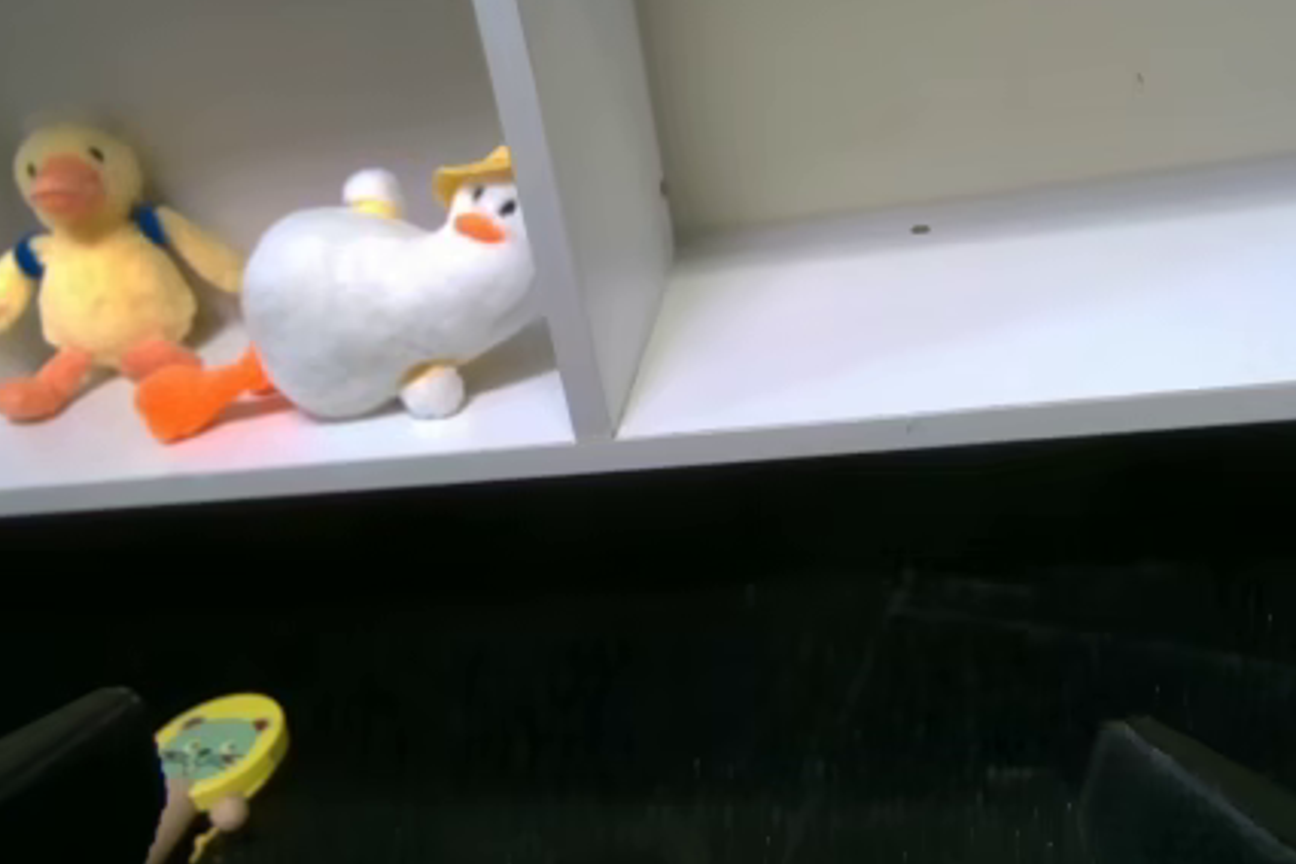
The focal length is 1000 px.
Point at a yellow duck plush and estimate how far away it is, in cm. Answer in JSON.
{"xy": [89, 266], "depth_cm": 43.7}
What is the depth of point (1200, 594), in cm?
33.5
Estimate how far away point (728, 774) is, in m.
0.306
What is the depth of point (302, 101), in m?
0.458
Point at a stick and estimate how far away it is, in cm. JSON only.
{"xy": [214, 759], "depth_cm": 33.3}
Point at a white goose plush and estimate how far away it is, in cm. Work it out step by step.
Location: (381, 296)
Edge pixels: (314, 212), (349, 416)
Size in pixels = √((349 - 314)² + (416 - 212)²) = 207 px
Actual size ≈ 7.4 cm
Distance = focal length · actual size / size in pixels = 1000 · 7.4 / 207 = 35.7 cm
